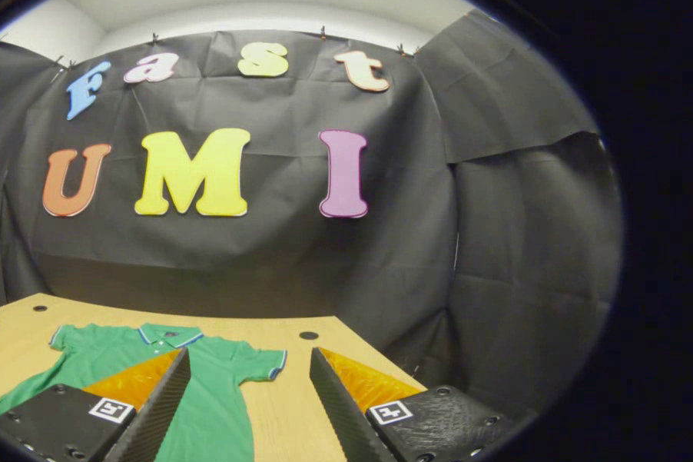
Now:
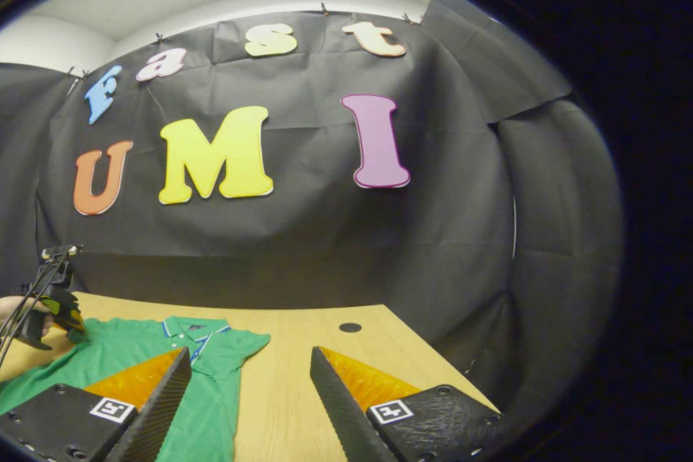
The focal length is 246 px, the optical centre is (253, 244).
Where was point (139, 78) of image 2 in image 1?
[126, 79]
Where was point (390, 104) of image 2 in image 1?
[362, 141]
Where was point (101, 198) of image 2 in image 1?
[73, 201]
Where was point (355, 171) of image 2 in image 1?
[321, 201]
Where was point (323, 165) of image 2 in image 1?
[294, 193]
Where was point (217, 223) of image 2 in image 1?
[191, 238]
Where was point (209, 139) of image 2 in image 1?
[190, 155]
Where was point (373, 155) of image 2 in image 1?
[339, 188]
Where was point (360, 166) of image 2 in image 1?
[326, 197]
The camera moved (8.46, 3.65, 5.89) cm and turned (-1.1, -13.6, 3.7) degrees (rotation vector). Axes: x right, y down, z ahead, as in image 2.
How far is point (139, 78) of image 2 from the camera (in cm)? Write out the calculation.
In image 1: (126, 79)
Lens distortion: too large to triangulate
Estimated depth ≈ 73.6 cm
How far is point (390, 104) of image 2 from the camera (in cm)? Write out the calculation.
In image 1: (362, 141)
Lens distortion: too large to triangulate
Estimated depth ≈ 51.0 cm
